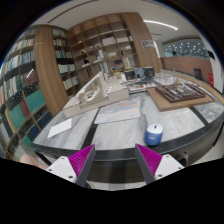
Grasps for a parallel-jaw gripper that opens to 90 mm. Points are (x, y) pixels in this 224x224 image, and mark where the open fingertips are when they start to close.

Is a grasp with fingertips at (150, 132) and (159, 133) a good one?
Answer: No

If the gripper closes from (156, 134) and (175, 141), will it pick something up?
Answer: No

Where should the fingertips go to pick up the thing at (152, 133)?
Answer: [[143, 135], [164, 137]]

